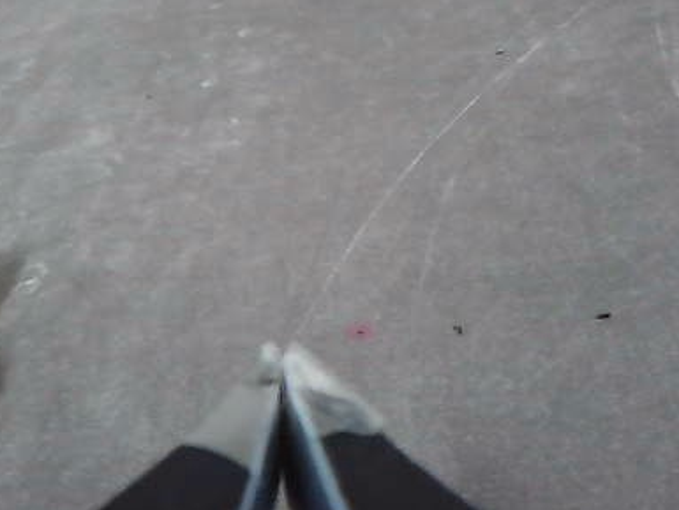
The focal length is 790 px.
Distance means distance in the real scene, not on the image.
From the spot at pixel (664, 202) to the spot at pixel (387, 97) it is 172 mm.
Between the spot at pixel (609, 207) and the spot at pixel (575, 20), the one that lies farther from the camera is the spot at pixel (575, 20).
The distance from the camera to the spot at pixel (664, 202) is 356 mm.
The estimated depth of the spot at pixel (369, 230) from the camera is 364 mm.
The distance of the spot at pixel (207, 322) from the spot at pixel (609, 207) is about 182 mm.
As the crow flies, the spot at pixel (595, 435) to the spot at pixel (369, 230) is 139 mm.
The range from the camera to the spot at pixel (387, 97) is 466 mm.
